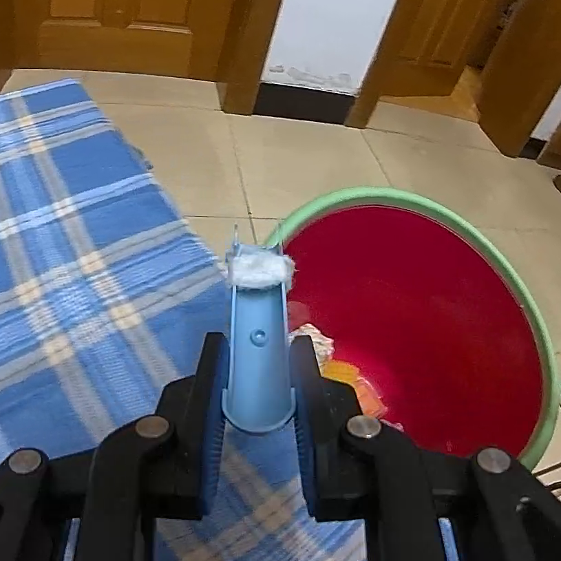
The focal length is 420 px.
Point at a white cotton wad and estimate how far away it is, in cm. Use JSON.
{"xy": [259, 268], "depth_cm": 13.1}
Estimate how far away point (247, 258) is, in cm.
13.3
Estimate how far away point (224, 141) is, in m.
1.24
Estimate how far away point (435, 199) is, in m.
1.32
